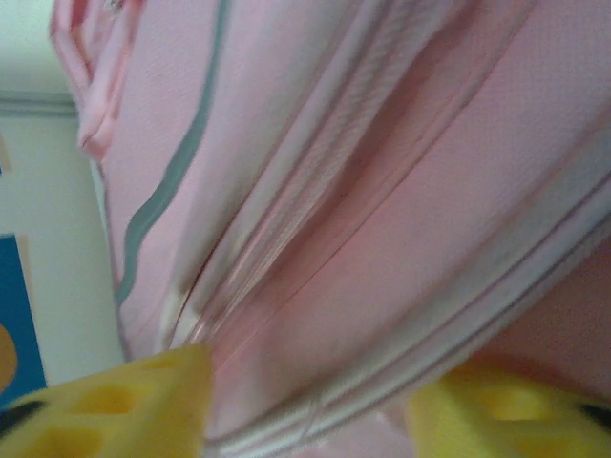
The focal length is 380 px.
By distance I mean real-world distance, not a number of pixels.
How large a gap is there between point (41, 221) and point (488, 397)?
799 mm

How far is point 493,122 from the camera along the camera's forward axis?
63mm

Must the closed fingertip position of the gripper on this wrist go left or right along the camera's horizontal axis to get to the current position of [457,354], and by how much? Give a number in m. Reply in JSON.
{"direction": "right", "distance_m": 0.027}

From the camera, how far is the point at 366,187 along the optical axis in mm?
82

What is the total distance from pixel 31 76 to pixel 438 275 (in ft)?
2.580

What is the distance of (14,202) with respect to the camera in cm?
66.2

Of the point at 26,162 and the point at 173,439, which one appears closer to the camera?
the point at 173,439

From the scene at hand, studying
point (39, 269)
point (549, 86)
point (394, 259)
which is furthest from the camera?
point (39, 269)

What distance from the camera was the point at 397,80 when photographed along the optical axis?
72 mm

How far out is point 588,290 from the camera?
0.064m

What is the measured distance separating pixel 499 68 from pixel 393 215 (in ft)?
0.105

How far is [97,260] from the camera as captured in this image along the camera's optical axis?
72.4 cm

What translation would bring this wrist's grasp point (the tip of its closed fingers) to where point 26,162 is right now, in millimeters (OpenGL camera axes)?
(-511, 156, -588)

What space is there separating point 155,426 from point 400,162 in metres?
0.065

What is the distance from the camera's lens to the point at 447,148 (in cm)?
6.9

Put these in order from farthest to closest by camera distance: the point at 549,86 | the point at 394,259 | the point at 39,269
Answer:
the point at 39,269 → the point at 394,259 → the point at 549,86

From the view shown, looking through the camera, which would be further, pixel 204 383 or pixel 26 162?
pixel 26 162

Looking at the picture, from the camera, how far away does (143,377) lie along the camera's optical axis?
0.073m

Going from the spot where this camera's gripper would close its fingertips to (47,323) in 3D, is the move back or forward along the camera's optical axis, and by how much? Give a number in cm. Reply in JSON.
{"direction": "forward", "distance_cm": 56.6}

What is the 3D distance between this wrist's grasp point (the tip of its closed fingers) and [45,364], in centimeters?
74.4

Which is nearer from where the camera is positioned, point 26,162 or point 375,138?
point 375,138

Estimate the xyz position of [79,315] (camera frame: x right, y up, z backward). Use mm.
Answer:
(-416, -160, -691)

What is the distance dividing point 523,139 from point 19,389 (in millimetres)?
812

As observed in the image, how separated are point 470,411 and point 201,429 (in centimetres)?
5.7

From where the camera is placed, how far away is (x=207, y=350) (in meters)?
0.088

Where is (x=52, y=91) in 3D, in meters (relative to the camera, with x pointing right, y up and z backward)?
(-0.462, 0.254, -0.684)

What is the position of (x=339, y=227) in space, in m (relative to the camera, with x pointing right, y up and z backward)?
(0.008, 0.000, -0.088)
